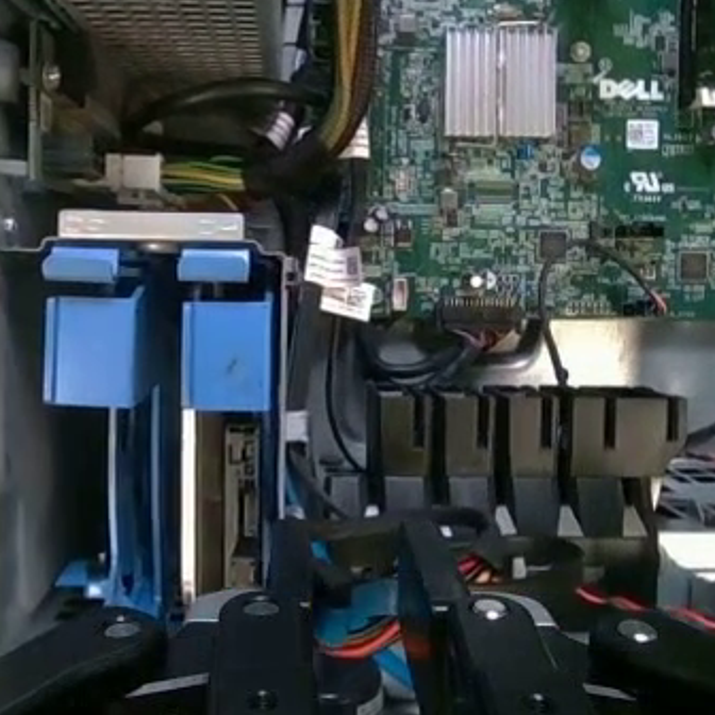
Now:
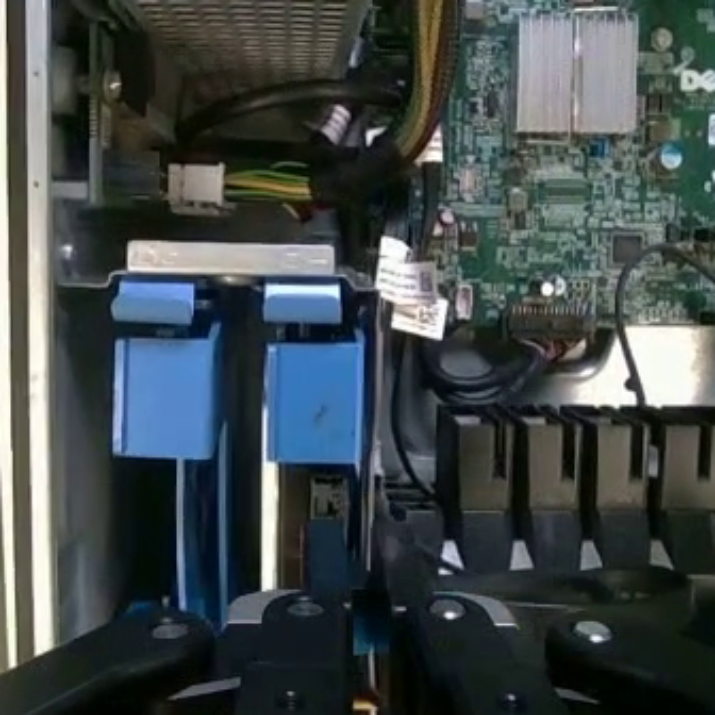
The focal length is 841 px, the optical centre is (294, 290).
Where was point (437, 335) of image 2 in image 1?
[364, 317]
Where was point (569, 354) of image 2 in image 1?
[501, 344]
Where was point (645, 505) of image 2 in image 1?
[556, 472]
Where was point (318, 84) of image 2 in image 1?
[249, 82]
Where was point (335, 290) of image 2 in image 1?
[244, 253]
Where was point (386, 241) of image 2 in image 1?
[316, 229]
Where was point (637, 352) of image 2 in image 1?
[562, 340]
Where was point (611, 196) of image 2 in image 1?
[537, 196]
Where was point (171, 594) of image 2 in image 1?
[108, 551]
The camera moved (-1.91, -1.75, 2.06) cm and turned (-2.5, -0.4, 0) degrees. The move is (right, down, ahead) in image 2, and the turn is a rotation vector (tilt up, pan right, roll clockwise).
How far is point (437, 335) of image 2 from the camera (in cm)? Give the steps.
Match in image 1: (364, 317)
Lens distortion: small
Corrected for the turn = (364, 317) rotated by (2.5, 0.4, 0) degrees = (370, 280)
Disparity in x = 370 − 437 = -67 px
Pixels from centre = 370 − 294 = 76 px
Depth = (focal length × move right − pixels from centre × move ahead) ÷ disparity = (841 × (-1.91) − 76 × 2.06) ÷ (-67) = (-1606.31 − 156.56) ÷ (-67) = -1762.87 ÷ (-67) = 26.3 cm
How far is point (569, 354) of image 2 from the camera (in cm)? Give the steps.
Match in image 1: (501, 344)
Lens distortion: small
Corrected for the turn = (501, 344) rotated by (2.5, 0.4, 0) degrees = (507, 307)
Disparity in x = 507 − 569 = -62 px
Pixels from centre = 507 − 294 = 213 px
Depth = (focal length × move right − pixels from centre × move ahead) ÷ disparity = (841 × (-1.91) − 213 × 2.06) ÷ (-62) = (-1606.31 − 438.78) ÷ (-62) = -2045.09 ÷ (-62) = 33.0 cm
